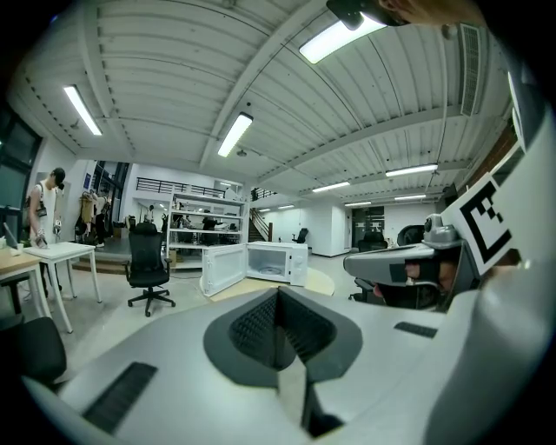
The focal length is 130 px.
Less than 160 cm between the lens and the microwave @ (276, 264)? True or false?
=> true
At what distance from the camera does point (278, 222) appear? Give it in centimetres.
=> 609
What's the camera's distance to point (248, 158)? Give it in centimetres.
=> 316
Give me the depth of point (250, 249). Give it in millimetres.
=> 998
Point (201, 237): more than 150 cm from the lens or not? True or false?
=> true
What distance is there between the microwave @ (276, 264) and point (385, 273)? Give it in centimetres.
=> 109
